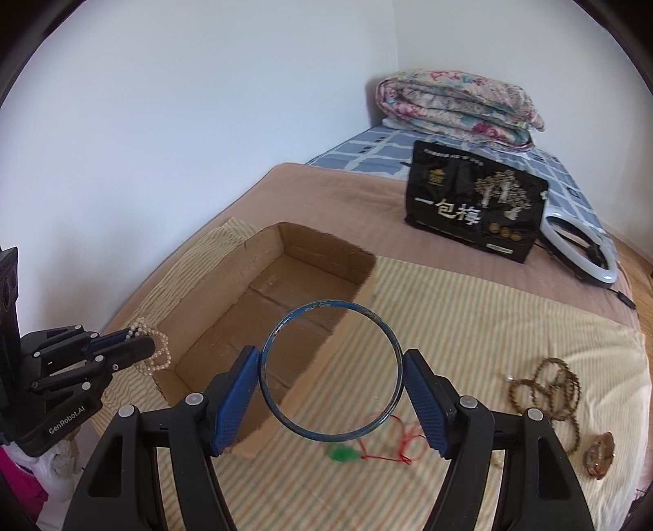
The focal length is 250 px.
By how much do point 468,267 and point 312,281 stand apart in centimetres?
23.6

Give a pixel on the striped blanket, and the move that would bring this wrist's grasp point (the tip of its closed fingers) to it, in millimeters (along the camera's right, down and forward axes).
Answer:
(469,326), offset (173, 17, 143)

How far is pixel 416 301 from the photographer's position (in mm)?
309

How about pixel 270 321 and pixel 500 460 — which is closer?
pixel 500 460

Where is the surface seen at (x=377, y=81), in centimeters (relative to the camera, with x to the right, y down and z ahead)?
(23.9, -98.3, 91.4)

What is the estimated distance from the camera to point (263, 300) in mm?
328

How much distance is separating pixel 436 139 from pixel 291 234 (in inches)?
33.91

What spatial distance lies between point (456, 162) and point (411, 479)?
41.5cm

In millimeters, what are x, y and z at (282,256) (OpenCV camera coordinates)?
(-70, -41, 379)

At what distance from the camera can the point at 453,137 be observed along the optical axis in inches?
33.46

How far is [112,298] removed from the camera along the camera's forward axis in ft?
1.155

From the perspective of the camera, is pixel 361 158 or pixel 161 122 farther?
pixel 361 158

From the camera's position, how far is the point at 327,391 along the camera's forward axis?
0.244 meters

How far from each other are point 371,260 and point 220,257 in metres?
0.262

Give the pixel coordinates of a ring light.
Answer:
(584, 249)

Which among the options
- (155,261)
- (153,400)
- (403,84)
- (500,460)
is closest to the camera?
(500,460)

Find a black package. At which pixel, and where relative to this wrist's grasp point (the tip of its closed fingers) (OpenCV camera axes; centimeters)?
(474, 204), offset (22.8, -16.2, 20.6)

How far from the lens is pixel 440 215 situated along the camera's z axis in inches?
14.65

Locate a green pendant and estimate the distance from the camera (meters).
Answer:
(388, 445), 0.197 meters

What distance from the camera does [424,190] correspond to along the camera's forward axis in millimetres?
366

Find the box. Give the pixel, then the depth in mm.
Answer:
(261,261), 355 mm

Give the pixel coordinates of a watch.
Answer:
(600, 454)

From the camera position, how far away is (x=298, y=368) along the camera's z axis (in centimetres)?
26.1
